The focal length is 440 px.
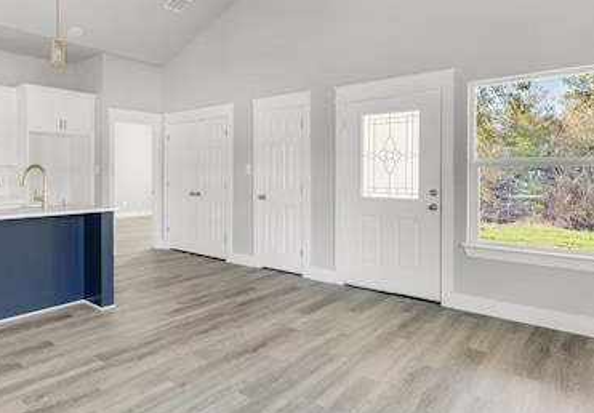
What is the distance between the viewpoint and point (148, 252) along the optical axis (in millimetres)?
6206

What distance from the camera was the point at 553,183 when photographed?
3.89 meters

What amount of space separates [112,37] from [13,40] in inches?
48.3

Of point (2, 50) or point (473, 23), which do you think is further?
point (2, 50)

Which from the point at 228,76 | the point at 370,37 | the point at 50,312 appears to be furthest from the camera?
the point at 228,76

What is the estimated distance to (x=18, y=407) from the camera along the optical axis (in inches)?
84.0

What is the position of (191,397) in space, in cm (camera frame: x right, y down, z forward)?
(-59, 104, 240)

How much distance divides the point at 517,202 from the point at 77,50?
17.6 ft

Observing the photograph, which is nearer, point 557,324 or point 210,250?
point 557,324

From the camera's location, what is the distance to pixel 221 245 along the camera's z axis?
5.90m

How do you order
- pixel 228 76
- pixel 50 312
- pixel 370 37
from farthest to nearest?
pixel 228 76, pixel 370 37, pixel 50 312

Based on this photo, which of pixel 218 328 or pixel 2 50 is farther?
pixel 2 50

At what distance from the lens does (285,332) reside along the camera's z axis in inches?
136

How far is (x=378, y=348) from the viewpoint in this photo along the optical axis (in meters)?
3.27

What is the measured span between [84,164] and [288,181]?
3027 mm

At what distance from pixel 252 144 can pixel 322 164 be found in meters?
1.05

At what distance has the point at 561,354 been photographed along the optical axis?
134 inches

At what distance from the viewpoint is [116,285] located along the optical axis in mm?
4420

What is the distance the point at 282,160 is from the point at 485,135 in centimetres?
213

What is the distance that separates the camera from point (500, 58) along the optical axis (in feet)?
12.8

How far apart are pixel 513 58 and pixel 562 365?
2313 millimetres

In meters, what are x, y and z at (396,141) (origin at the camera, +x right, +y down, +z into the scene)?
(0.92, -0.65, 4.47)

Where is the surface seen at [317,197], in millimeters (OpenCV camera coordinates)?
(186, -115, 5000)
